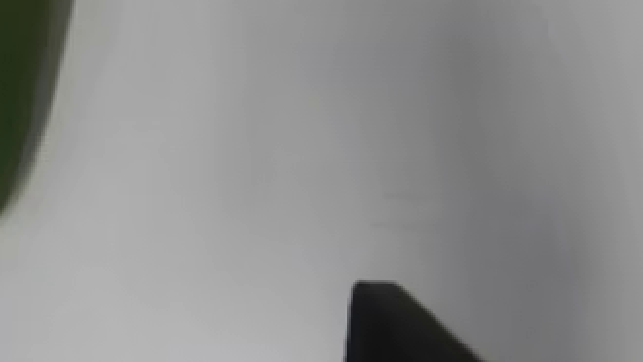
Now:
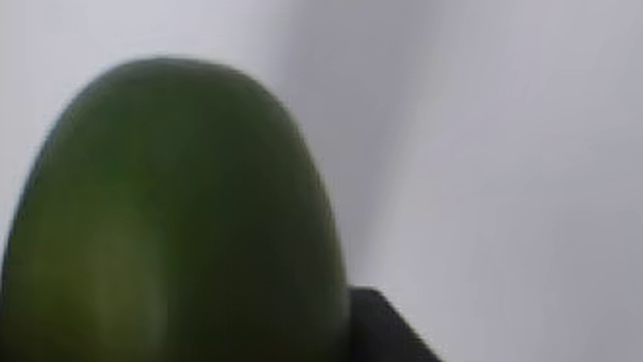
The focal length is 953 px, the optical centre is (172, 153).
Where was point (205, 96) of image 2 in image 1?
moved
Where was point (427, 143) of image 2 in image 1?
out of view
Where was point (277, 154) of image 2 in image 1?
moved
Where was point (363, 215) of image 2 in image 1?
out of view
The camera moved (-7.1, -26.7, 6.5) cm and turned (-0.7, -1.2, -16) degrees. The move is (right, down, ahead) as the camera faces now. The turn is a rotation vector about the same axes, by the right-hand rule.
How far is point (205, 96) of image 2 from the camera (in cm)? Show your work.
In image 1: it moved, so can't triangulate
Depth by eye: about 10.4 cm
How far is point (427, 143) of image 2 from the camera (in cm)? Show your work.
In image 1: out of view, so can't triangulate
Depth by eye: about 33.5 cm
